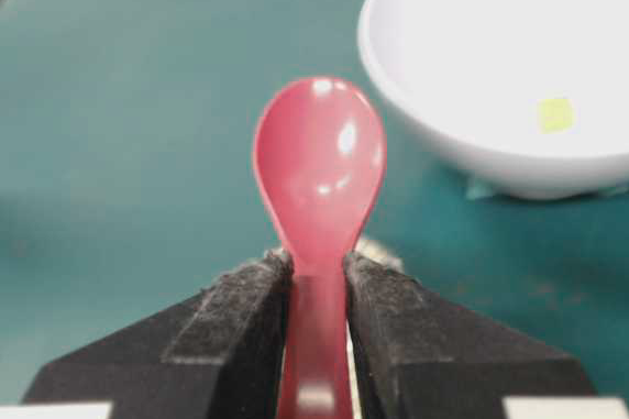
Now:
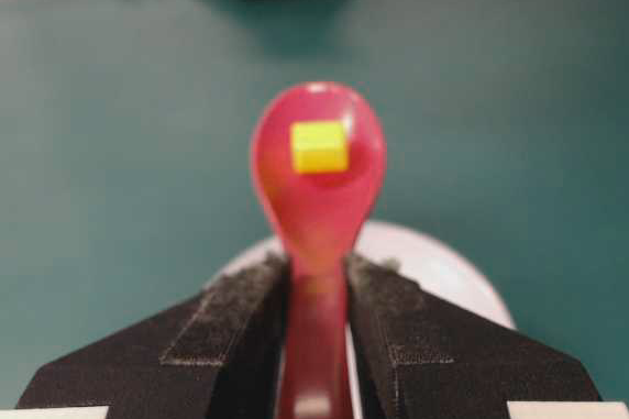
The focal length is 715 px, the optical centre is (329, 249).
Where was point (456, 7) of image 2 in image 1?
out of view
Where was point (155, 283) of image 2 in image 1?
[317, 33]
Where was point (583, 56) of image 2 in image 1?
out of view
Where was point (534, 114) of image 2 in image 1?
out of view
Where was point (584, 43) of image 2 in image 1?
out of view
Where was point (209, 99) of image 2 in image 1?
out of view
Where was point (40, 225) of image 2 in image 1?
out of view
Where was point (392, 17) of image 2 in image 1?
out of view
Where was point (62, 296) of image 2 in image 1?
[219, 45]
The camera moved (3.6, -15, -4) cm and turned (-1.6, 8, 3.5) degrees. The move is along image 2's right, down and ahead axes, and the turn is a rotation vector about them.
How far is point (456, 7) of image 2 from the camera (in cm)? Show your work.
In image 1: out of view, so can't triangulate
Estimated depth ≈ 56.9 cm
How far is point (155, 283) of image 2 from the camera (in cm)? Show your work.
In image 1: (317, 33)
Lens distortion: small
With the camera's turn undone = (317, 33) rotated by (1.6, -8, -3.5) degrees = (202, 12)
Parallax in y = 12 - 283 = -271 px
Pixels from centre = 12 - 249 = -237 px
Depth = (focal length · move down - pixels from centre · move ahead) / parallax = (715 · (-15) - (-237) · (-4)) / (-271) = (-10725 - 948) / (-271) = -11673 / (-271) = 43.1 cm
